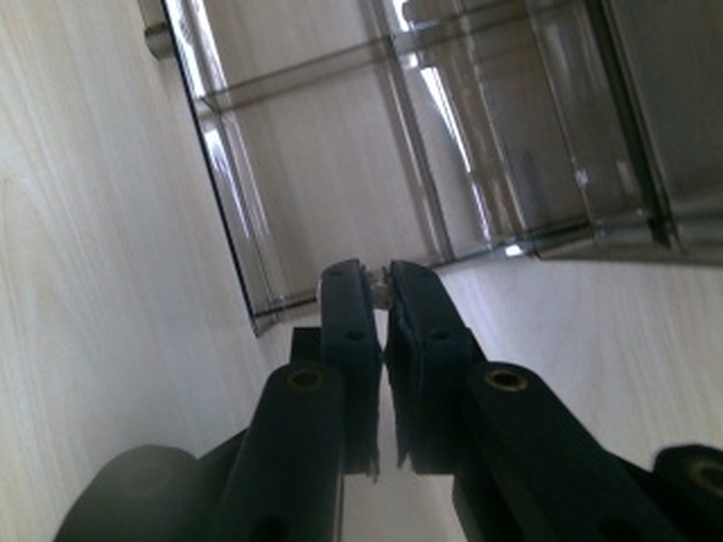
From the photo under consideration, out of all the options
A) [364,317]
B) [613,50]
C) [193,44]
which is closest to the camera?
[364,317]

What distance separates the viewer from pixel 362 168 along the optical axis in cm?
17.4

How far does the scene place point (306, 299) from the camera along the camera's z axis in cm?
17.7

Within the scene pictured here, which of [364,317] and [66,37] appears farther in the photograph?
[66,37]

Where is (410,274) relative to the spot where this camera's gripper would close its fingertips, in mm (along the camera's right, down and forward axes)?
(7, -6, -18)

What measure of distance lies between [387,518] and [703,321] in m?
0.13

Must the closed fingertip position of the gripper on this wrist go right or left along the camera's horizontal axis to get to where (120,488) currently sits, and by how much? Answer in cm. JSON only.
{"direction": "left", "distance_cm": 2.9}

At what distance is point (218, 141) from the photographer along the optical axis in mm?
174

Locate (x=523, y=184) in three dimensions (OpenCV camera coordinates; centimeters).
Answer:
(5.6, -3.0, 17.5)

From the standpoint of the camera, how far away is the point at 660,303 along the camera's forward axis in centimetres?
18.1

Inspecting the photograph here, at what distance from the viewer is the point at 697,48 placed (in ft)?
0.29

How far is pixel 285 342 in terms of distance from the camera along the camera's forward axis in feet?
0.58

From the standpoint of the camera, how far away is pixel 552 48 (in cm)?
17.2

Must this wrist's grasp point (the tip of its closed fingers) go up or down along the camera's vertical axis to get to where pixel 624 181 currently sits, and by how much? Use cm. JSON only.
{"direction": "up", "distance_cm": 2.7}

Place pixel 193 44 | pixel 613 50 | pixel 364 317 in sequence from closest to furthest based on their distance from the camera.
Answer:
pixel 364 317 → pixel 613 50 → pixel 193 44

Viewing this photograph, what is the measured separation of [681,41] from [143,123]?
0.16 m

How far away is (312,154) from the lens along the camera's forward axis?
0.17 metres

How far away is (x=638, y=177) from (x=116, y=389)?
17.9 cm

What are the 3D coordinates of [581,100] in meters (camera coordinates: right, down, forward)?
(0.054, -0.042, 0.124)

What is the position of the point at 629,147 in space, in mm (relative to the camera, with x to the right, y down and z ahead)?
(59, -27, 112)

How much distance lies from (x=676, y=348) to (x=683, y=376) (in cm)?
1.0

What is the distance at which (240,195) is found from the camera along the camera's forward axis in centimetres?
17.5

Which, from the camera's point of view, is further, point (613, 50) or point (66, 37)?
point (66, 37)

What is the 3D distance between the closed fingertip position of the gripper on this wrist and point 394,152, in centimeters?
7.9

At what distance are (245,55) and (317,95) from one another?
30mm

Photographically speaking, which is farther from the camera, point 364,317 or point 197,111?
point 197,111

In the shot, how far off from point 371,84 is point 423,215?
4.9cm
